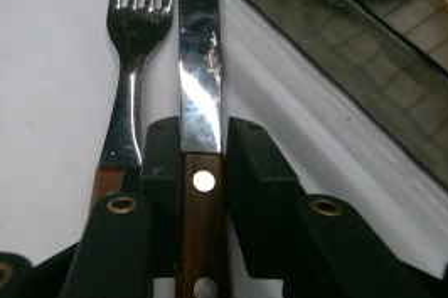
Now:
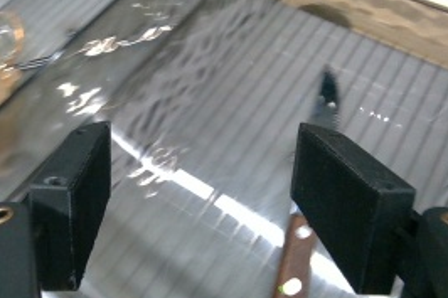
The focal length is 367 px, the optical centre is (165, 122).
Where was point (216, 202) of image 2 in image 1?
out of view
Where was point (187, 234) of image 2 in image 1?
out of view
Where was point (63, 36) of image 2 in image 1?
out of view
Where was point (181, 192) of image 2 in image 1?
out of view
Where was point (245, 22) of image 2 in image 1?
out of view
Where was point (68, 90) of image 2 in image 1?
out of view
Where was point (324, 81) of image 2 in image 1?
out of view
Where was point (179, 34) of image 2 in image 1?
out of view
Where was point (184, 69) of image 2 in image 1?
out of view
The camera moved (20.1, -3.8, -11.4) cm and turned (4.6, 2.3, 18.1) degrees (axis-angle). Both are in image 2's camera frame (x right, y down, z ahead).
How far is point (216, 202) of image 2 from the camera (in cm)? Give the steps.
Match in image 1: out of view, so can't triangulate
Depth by eye ≈ 20.6 cm
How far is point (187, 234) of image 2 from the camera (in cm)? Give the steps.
Match in image 1: out of view, so can't triangulate
Depth by eye ≈ 19.9 cm
